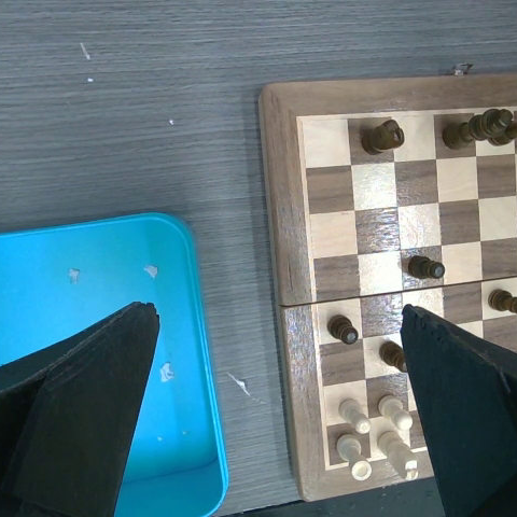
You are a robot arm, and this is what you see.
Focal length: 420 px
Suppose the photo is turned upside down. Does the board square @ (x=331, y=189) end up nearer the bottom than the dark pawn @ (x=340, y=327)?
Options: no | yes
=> yes
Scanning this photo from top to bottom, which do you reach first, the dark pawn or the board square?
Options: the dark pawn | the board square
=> the board square
